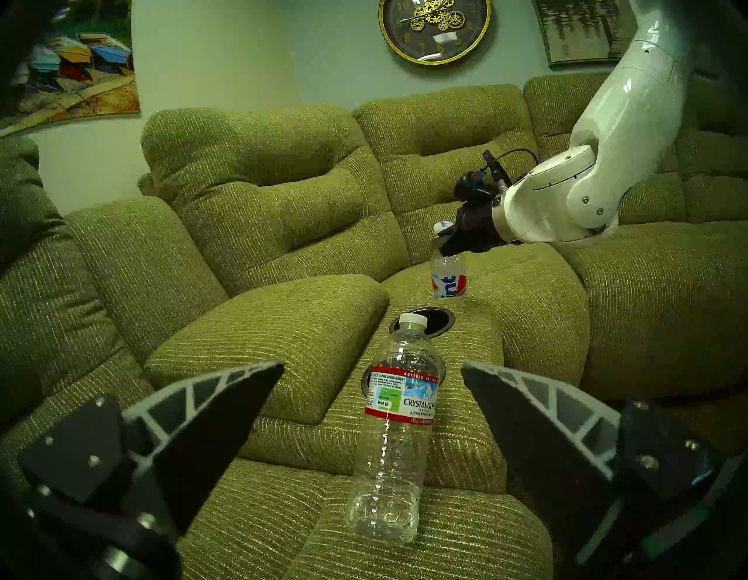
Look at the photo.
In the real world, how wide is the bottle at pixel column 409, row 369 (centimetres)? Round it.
6cm
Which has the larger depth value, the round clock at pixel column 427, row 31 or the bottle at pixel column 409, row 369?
the round clock
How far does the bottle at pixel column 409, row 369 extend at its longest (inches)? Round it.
8in
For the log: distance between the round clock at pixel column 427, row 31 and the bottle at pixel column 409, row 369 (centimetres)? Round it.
179cm
